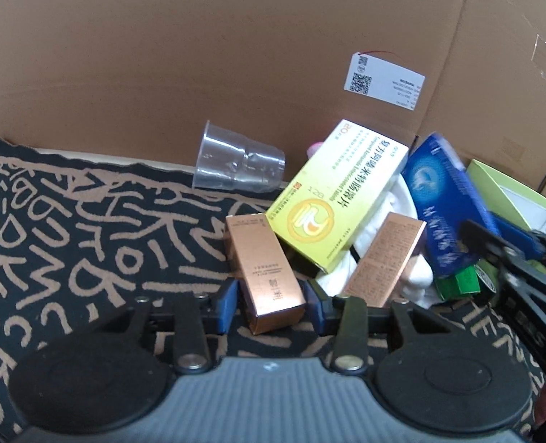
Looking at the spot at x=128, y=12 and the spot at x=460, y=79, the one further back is the spot at x=460, y=79.
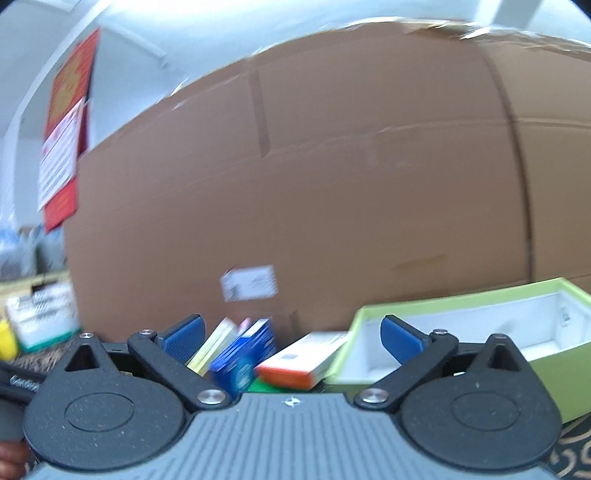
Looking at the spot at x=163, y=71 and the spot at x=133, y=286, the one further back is the spot at x=163, y=71.
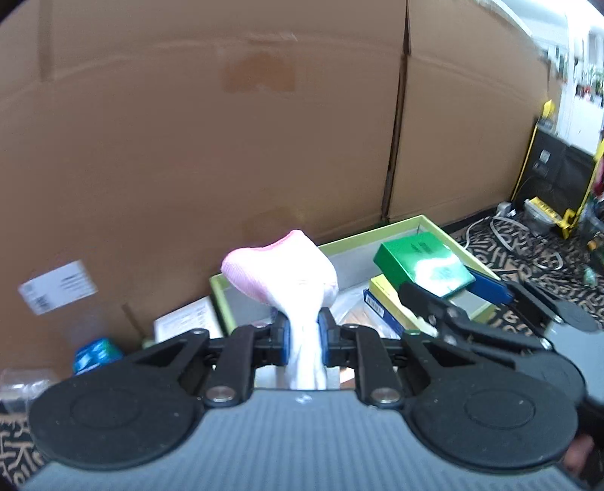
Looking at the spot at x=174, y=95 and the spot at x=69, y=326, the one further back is the spot at x=69, y=326.
